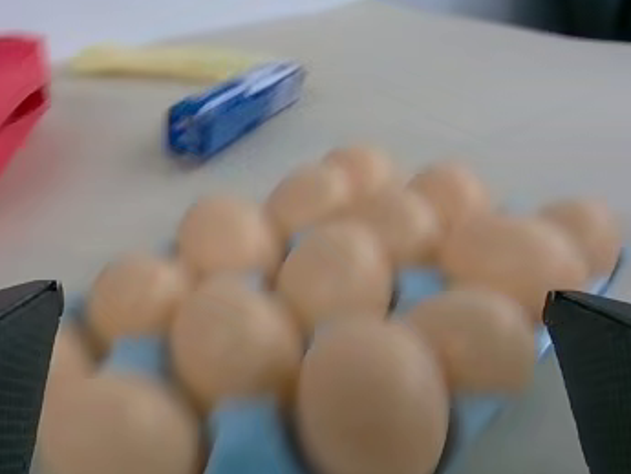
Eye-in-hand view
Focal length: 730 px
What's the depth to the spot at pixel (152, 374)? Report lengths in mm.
Approximately 208 mm
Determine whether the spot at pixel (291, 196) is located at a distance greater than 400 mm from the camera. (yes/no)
No
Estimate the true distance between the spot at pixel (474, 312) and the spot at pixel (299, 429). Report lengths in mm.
Approximately 61 mm
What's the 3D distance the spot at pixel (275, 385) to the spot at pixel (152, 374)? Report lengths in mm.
Approximately 36 mm
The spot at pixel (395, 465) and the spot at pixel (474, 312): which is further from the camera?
The spot at pixel (474, 312)
